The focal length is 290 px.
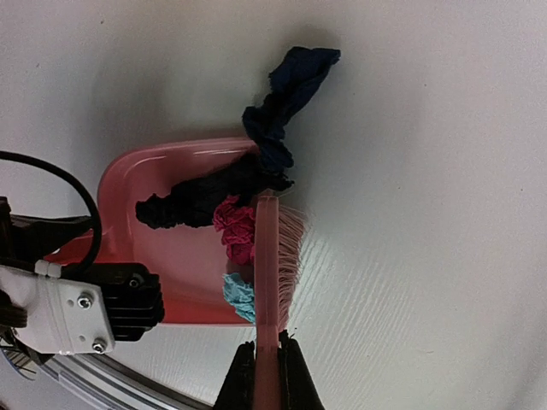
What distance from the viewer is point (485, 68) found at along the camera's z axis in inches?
6.71

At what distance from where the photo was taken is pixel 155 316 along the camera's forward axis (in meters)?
0.125

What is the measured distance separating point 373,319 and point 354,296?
0.093ft

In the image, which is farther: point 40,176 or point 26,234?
point 40,176

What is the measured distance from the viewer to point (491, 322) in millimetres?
202

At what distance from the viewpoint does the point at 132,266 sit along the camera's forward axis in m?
0.127

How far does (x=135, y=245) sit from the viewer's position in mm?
225

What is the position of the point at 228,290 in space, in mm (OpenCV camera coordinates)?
(-29, 64, 213)

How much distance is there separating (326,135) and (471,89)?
0.124 m

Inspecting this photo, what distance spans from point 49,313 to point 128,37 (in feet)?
0.721

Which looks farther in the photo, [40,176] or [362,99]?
[40,176]

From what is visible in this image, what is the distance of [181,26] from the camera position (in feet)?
0.648

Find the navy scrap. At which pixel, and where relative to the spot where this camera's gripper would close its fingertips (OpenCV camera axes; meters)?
(291, 94), offset (0.016, -0.125, 0.091)

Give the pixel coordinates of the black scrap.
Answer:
(197,200)

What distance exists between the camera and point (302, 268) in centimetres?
21.6

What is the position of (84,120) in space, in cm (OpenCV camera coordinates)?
(-16.5, -7.7, 22.2)

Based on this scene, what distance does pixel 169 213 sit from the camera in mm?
202

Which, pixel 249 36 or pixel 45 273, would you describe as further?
pixel 249 36

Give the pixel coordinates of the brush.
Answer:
(267, 274)

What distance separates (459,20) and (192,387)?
1.356 ft
